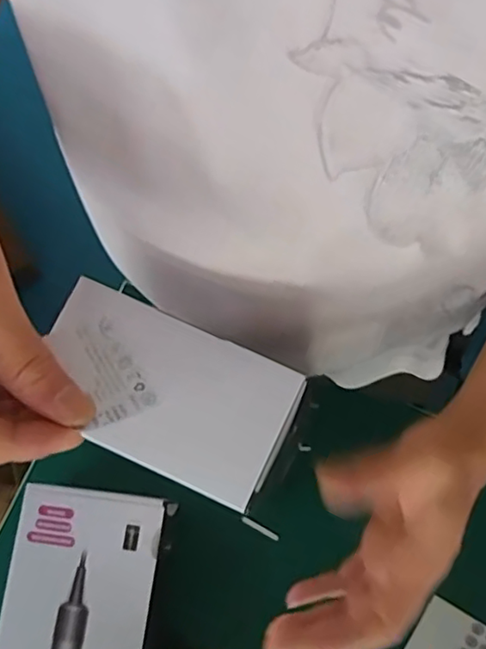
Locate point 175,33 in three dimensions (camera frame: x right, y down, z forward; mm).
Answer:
(-25, -109, 248)

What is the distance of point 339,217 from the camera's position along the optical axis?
29.7 centimetres

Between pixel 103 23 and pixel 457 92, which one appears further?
pixel 103 23

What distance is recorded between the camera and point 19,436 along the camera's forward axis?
23.7cm

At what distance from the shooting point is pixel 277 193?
291mm

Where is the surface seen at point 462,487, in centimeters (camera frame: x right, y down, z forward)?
(12.1, 9.0, 31.7)

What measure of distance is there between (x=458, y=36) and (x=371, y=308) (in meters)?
0.191

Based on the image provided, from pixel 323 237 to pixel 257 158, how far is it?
0.051 m

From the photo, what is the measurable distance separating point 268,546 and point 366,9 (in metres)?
0.533

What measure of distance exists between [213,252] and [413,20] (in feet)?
0.491

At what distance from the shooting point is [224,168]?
28.5 centimetres

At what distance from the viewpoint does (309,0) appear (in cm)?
23.4

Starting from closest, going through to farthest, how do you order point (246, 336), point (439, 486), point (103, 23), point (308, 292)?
point (103, 23) → point (439, 486) → point (308, 292) → point (246, 336)

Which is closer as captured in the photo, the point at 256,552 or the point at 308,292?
the point at 308,292

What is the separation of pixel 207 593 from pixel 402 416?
30.4cm

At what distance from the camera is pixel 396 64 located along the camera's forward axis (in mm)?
234

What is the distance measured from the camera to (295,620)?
1.121ft

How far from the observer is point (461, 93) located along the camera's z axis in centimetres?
23.4

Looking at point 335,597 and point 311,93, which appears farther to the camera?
point 335,597

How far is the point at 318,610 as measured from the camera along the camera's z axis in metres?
0.346

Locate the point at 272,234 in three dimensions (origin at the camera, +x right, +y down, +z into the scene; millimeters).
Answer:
(15, -44, 308)

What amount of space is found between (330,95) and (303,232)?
6.4 cm

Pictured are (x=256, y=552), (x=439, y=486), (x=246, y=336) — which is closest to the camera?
(x=439, y=486)
